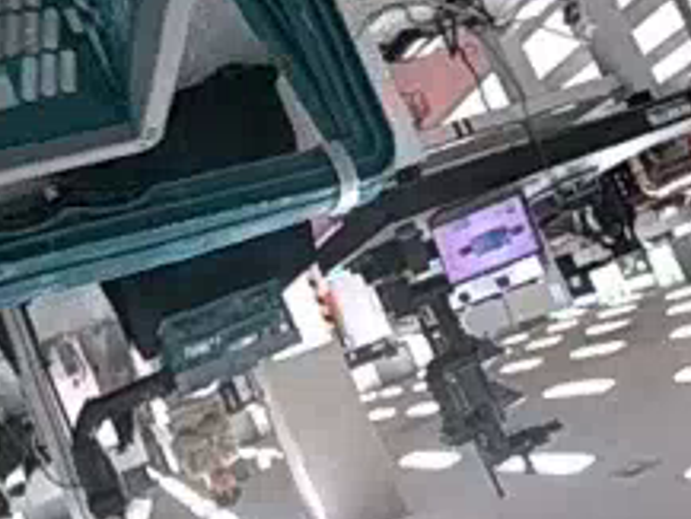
Q1. Please compute the straight-line distance between the surface at (491,227) and the surface at (189,119). [m]
A1. around 1.04 m

Q2. What depth would a depth sensor at the camera report for the surface at (507,230)? [m]
A2. around 2.26 m

Q3. The surface at (256,316) — depth? [m]
A3. around 2.45 m

Q4. please estimate depth for the surface at (351,243)
[m]
A4. around 2.18 m

Q5. depth from camera for the surface at (491,227)
[m]
A5. around 2.23 m

Q6. Given 1.2 m, is the surface at (469,246) nearer the camera than that? Yes or no?
A6. no

Q7. distance from camera to the surface at (189,119)? [m]
A7. around 2.28 m

Q8. Could you check if the surface at (284,256) is closer to the camera than 4 m? Yes or no?
A8. yes

